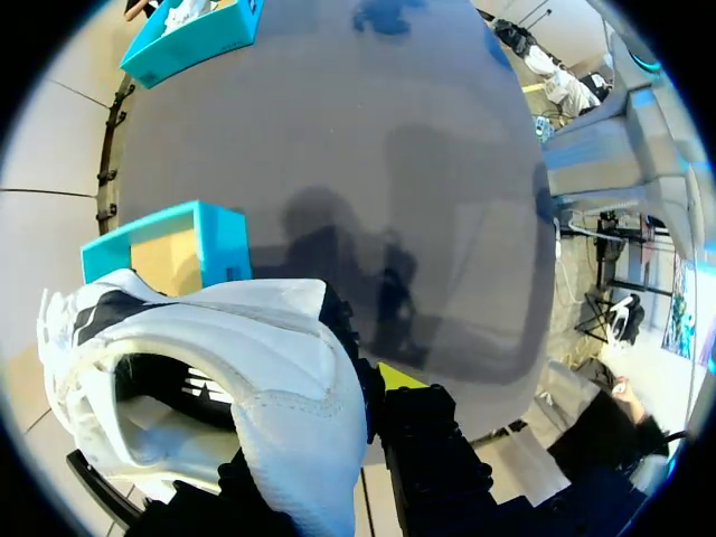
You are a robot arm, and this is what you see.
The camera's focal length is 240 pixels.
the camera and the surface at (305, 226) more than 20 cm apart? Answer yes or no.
yes
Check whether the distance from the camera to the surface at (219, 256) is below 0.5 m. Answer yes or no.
yes
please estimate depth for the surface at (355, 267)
37.3 cm
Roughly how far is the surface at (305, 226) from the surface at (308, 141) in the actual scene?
14.4 cm
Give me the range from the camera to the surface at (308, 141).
33.7 cm
